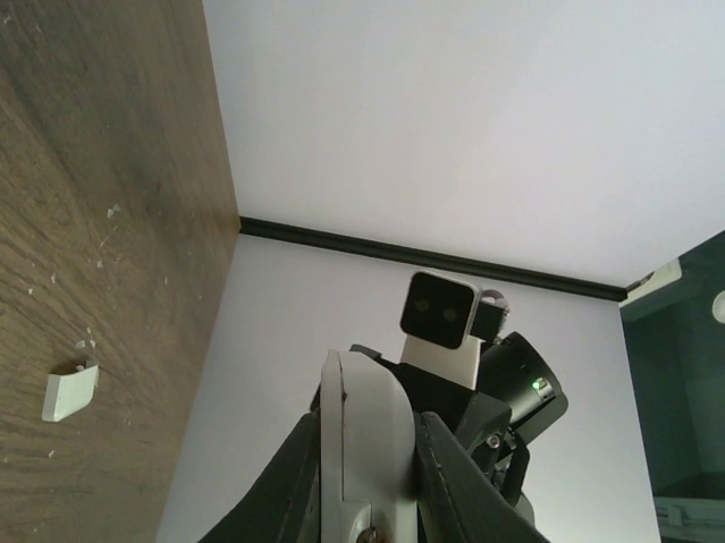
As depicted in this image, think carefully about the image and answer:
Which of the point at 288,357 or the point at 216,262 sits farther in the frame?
the point at 288,357

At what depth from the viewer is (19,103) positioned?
0.819 feet

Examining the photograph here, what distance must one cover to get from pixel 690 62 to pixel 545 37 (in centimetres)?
19.0

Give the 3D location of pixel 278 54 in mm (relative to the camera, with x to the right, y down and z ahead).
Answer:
(-114, -293, 602)

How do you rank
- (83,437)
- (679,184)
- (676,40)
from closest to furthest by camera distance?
(83,437)
(676,40)
(679,184)

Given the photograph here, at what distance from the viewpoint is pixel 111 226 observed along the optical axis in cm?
38.1

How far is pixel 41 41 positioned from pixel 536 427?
0.414 metres

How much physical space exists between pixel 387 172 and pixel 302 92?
0.215 meters

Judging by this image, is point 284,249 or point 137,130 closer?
point 137,130

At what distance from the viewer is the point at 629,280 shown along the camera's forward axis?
106.5cm

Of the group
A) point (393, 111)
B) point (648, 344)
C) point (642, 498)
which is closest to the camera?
point (393, 111)

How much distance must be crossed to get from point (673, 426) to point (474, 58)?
10.800ft

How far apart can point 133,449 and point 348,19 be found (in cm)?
58.0

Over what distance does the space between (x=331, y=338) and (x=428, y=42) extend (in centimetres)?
58.3

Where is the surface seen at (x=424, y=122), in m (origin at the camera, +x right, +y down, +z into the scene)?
(0.096, -0.229, 0.685)

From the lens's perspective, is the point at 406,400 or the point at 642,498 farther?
the point at 642,498

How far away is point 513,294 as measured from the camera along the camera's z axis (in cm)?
105.0

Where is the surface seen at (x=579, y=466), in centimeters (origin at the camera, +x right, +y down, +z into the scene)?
(44.8, 40.4, 90.3)

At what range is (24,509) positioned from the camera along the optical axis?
32.0 centimetres

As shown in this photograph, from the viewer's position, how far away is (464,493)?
0.196 ft

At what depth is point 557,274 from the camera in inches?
42.33

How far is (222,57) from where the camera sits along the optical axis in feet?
2.007

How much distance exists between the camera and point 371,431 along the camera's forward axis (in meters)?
0.078
